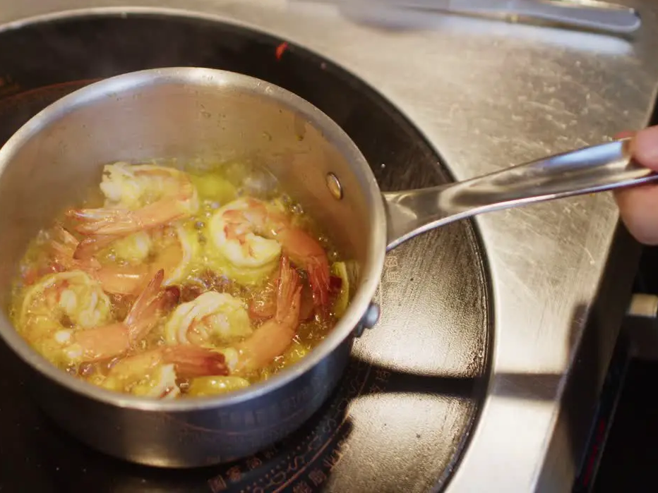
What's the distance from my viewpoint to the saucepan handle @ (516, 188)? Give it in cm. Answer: 36.7 cm
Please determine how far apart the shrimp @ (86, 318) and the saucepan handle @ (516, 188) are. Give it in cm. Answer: 17.9 cm
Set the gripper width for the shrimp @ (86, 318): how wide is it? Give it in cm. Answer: 3.6 cm
